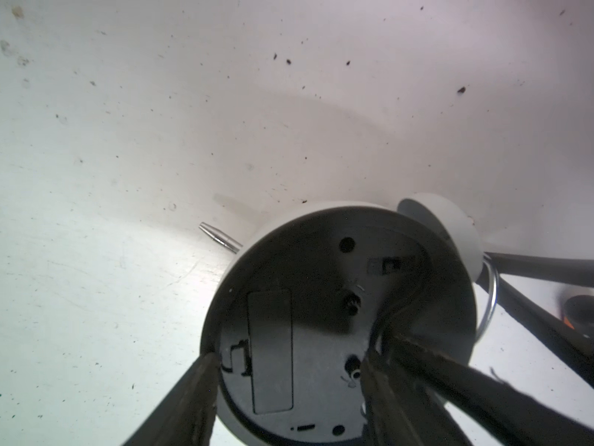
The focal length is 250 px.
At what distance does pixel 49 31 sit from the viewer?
0.10 metres

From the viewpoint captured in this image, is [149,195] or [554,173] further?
[554,173]

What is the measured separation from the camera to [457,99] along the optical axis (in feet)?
0.43

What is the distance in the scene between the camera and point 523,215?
15.3 cm

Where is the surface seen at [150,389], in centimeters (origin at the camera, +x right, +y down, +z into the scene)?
(-9.1, 9.7, 15.4)

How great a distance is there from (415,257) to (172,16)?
0.455ft

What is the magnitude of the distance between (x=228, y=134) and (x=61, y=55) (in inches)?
2.97

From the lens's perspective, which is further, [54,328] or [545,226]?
[545,226]

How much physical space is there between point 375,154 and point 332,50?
51 mm

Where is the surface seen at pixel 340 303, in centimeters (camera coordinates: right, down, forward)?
(1.7, 2.9, 9.7)

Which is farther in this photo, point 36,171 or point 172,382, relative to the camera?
point 172,382

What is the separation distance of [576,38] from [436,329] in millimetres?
156

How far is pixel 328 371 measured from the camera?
0.339 ft

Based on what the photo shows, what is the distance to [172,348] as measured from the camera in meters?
0.15

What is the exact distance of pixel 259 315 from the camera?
9.5cm

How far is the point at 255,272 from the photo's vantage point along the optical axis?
0.09m

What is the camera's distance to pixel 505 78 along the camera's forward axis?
0.13 m

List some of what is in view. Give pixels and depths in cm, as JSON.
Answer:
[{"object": "battery cover", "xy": [270, 348], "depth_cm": 9.8}]
